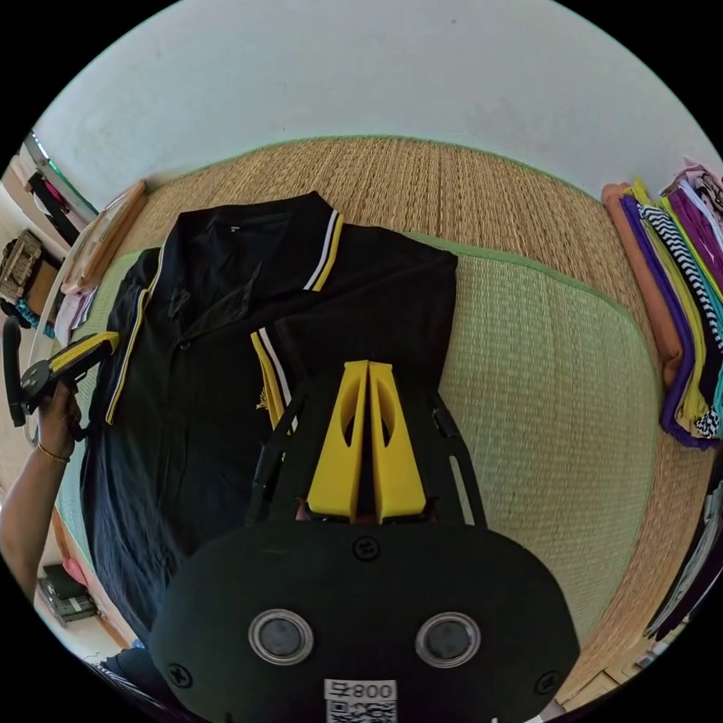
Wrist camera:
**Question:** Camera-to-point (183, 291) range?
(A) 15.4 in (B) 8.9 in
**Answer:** B

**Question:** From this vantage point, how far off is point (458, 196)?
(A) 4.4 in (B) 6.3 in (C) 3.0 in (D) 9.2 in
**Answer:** D

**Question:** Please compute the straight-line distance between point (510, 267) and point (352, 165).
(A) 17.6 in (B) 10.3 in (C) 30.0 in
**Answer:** B

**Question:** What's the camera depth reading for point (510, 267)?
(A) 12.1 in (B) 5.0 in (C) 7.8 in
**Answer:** C

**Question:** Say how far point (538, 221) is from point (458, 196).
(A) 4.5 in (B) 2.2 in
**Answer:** A

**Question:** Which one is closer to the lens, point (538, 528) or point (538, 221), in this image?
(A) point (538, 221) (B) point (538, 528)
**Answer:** B

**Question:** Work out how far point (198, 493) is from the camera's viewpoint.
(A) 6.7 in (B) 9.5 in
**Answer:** A

